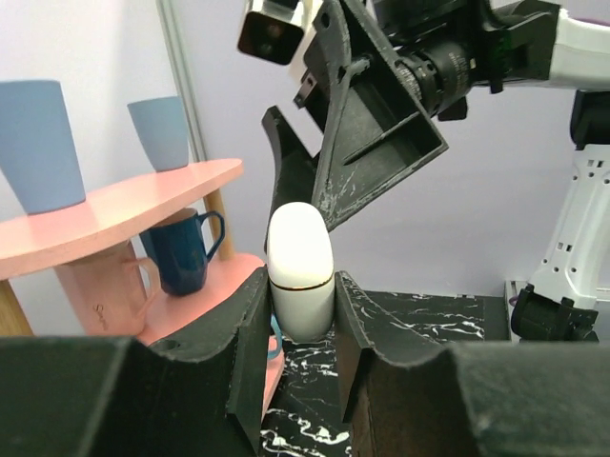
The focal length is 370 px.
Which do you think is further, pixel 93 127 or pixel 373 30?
pixel 93 127

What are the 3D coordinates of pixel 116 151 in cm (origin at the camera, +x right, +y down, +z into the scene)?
(-40.0, -16.9, 77.8)

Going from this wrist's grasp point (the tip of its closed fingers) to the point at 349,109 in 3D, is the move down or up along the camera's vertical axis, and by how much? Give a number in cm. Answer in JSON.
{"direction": "up", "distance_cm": 8.3}

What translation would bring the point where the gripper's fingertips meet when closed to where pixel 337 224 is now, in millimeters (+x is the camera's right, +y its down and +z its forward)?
(17, -23, 27)

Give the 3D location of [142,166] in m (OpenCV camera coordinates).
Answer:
(-0.372, -0.150, 0.839)

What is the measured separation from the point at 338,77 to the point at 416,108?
0.142 feet

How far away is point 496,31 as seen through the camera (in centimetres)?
26.5

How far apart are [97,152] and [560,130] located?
88.6cm

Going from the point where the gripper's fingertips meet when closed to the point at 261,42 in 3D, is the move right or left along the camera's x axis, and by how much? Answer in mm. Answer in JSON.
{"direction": "left", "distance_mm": 30}

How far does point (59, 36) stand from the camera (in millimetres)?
663

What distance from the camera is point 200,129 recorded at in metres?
0.96

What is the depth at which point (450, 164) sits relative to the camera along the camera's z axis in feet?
2.51

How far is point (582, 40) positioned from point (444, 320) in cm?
51.1

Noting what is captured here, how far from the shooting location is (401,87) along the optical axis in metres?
0.19

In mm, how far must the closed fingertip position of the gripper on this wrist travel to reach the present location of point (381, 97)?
115

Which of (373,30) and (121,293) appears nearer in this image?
(373,30)

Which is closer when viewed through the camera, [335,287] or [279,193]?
[335,287]

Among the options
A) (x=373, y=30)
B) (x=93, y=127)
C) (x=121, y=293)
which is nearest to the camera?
(x=373, y=30)

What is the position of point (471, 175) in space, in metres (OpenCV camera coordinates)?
(0.337, -0.115, 0.757)

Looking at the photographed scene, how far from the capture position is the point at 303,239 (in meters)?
0.12

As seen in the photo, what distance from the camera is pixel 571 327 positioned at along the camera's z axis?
0.44 m

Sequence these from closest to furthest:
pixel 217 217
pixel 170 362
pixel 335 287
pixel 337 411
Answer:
pixel 170 362 < pixel 335 287 < pixel 337 411 < pixel 217 217

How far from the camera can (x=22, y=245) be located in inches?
10.95

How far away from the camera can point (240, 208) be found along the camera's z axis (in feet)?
3.31

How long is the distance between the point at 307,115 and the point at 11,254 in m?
0.68

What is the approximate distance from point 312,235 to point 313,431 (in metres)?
0.47

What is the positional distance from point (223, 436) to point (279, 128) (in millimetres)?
245
